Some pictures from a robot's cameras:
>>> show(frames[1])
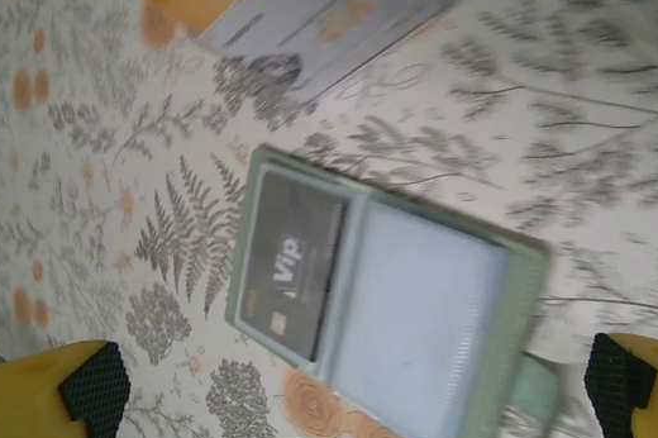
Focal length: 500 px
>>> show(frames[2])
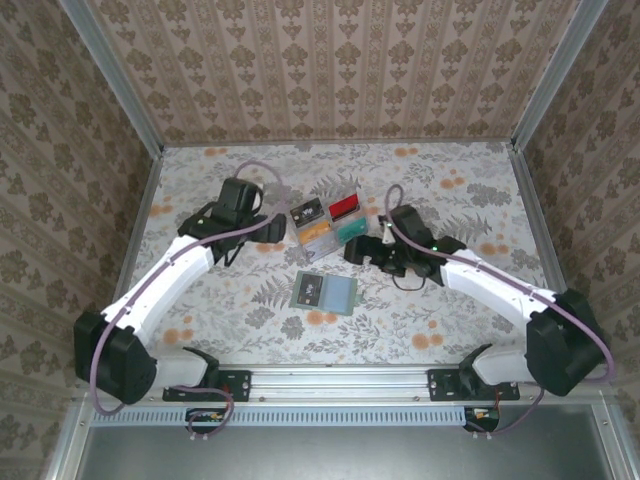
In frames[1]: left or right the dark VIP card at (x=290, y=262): left
